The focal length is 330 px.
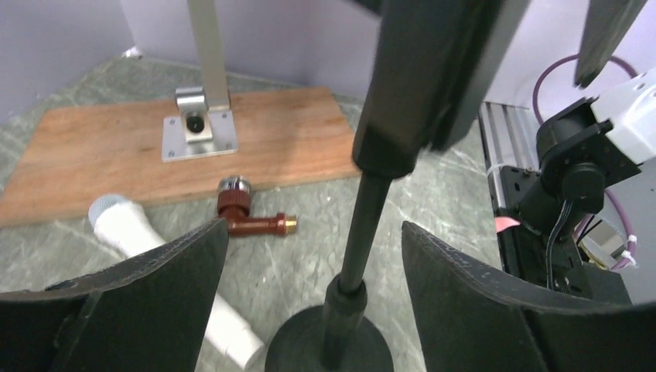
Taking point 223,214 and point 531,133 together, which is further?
point 531,133

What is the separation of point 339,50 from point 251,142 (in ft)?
0.844

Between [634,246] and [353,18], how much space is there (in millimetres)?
513

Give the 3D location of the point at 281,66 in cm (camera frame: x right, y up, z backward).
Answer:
(-8.8, 23.3, -63.9)

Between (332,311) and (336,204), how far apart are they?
245 mm

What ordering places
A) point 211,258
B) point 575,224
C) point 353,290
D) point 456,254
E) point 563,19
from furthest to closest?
1. point 563,19
2. point 575,224
3. point 353,290
4. point 211,258
5. point 456,254

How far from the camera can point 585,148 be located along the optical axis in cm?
30.8

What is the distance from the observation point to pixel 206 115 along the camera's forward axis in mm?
438

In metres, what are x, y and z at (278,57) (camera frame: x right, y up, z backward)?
(-0.091, 0.246, -0.629)

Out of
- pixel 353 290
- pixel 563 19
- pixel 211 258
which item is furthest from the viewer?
pixel 563 19

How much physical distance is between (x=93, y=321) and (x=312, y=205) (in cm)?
35.4

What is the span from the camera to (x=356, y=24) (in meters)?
0.569

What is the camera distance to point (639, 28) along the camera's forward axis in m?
0.499

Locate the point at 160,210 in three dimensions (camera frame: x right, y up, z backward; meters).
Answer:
(-0.198, -0.026, -0.396)

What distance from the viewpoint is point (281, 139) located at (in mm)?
485

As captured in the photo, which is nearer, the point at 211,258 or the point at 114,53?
the point at 211,258

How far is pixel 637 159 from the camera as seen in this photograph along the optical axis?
298mm

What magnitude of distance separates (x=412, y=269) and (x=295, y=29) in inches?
22.15

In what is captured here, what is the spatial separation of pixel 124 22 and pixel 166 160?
1.375 feet

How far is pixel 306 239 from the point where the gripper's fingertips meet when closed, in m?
0.236

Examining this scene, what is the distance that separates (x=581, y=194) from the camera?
0.323 metres

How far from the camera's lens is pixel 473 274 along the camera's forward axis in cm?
8.6

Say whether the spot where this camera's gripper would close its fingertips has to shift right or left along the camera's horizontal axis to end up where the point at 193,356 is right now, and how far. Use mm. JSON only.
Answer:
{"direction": "left", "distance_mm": 40}

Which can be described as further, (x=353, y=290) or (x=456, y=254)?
(x=353, y=290)

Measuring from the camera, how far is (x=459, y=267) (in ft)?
0.298

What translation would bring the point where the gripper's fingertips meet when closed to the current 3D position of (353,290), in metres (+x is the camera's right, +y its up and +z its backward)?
(0.020, -0.036, -0.025)

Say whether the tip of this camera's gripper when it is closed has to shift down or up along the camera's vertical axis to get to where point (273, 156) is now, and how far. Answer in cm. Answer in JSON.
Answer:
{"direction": "up", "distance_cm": 6.1}
